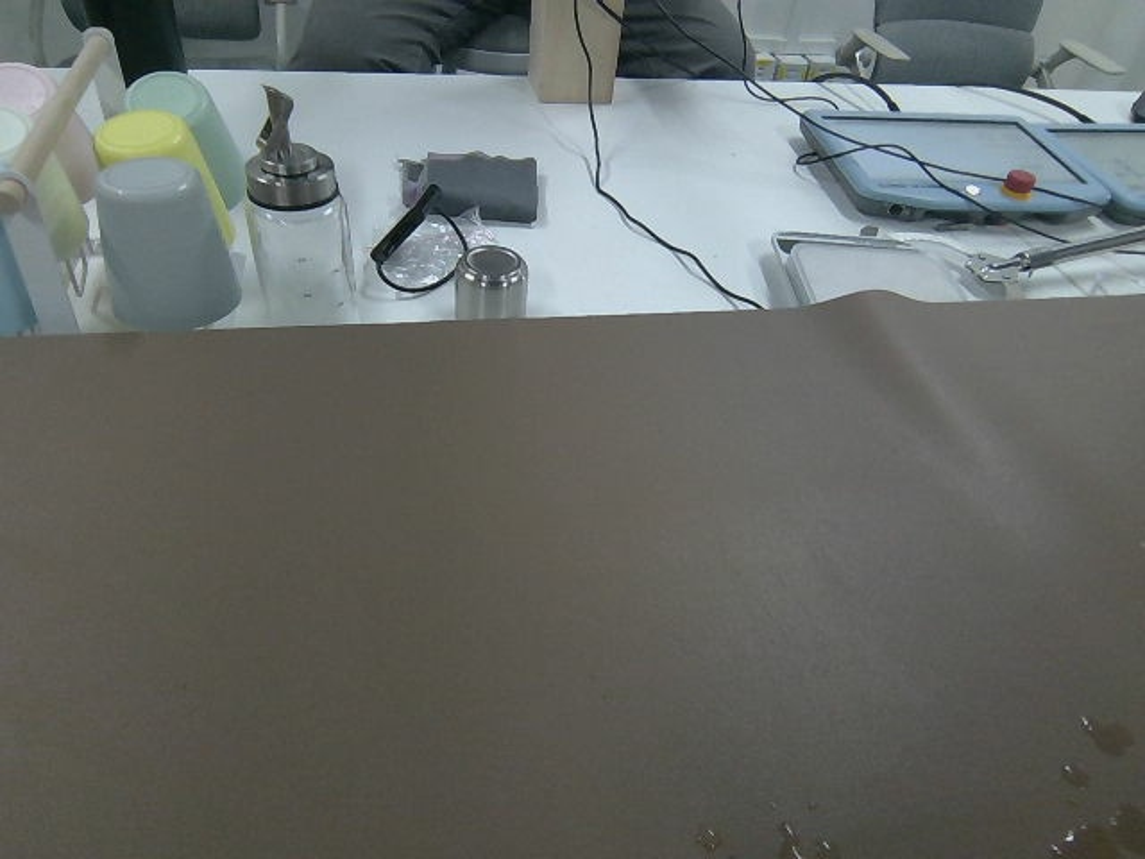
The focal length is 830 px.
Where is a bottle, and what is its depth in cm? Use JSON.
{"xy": [296, 206], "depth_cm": 47.7}
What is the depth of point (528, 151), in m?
0.909
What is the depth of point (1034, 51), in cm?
194.5
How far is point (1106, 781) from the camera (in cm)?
31.7
